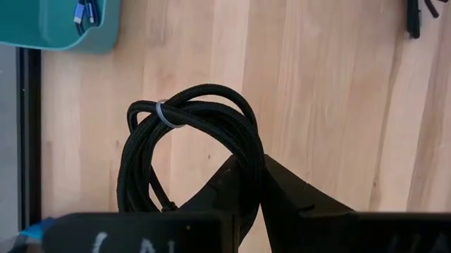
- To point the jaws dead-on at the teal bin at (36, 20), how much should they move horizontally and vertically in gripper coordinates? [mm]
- Shift 275 mm to the left and 90 mm up.
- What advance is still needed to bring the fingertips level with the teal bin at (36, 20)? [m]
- 0.249 m from the fingertips.
